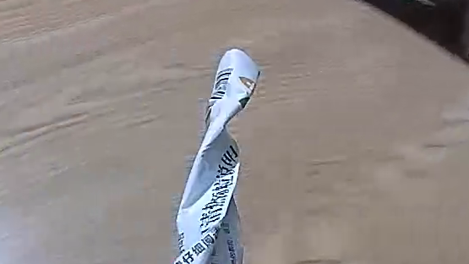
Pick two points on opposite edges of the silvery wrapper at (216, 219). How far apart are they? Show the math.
Physical span ≈ 1.7 cm
Opposite edges: (178, 211), (239, 224)
Span in the image = sqrt((239 - 178)^2 + (224 - 211)^2) = 62 px
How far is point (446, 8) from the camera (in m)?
1.049
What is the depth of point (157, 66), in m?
0.382
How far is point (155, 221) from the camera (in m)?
0.277
